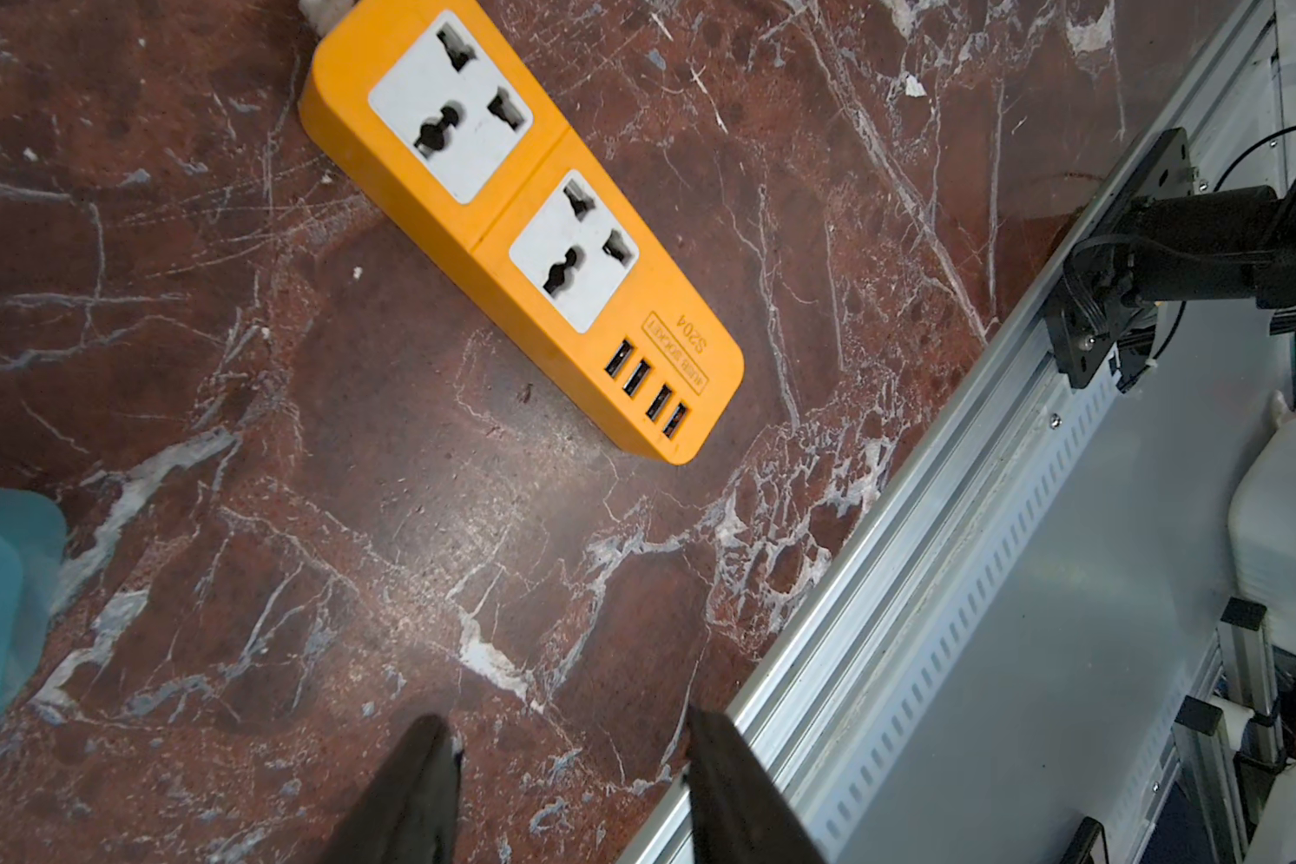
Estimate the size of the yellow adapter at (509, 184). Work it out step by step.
True size ~ 15.8 cm
Endpoints: (344, 16), (726, 405)
Apparent size = sqrt((726 - 344)**2 + (405 - 16)**2) = 545 px
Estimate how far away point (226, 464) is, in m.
0.17
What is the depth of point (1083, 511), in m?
0.42
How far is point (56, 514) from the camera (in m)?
0.15
